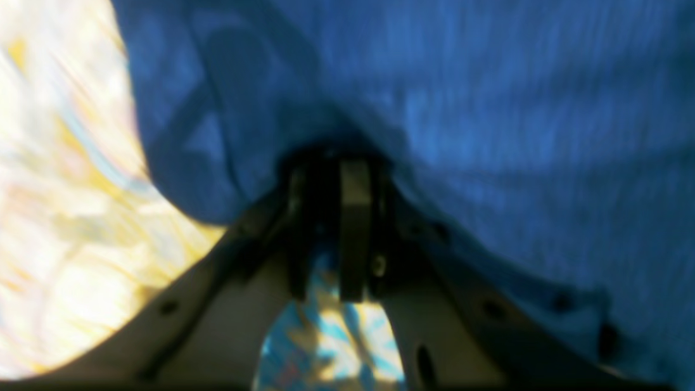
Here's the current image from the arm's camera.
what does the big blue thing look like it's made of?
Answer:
fabric
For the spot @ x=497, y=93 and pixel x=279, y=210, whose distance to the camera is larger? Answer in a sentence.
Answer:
The spot @ x=497, y=93 is the more distant one.
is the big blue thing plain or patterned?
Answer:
plain
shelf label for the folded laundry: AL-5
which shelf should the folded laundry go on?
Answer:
it should go on shelf AL-5.
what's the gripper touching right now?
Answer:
its dark fingers seem to be right up against some blue cloth.
